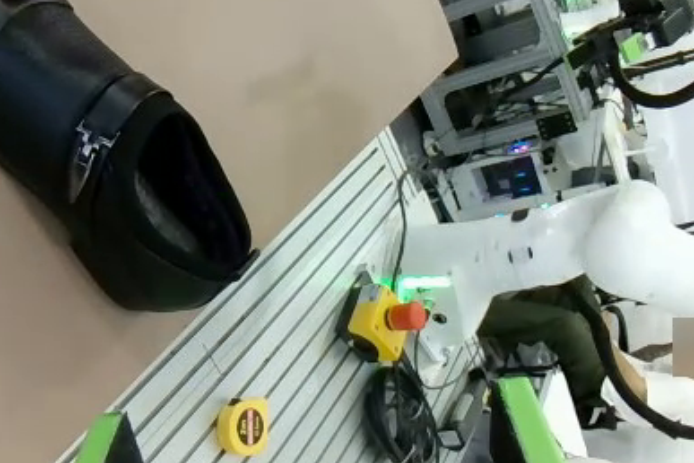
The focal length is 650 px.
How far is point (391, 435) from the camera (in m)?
0.850
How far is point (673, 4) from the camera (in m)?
0.655
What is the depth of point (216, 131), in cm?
53.2
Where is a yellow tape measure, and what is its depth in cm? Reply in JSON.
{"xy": [244, 422], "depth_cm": 67.1}
